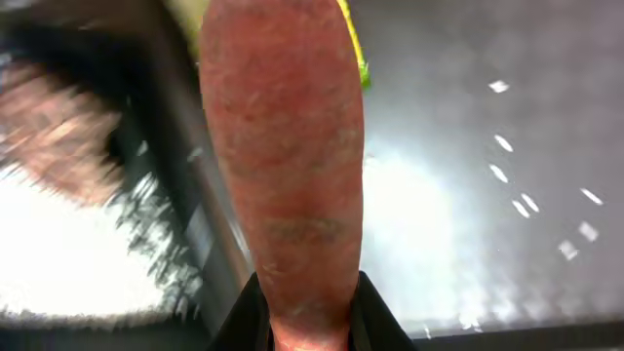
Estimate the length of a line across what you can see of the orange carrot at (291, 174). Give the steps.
Real size ≈ 2.8 cm
Edge pixels: (225, 177), (362, 172)
Size in pixels = √((362 − 225)² + (177 − 172)²) = 137 px
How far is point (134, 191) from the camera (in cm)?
15.6
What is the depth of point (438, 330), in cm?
19.5
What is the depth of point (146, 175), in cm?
15.1
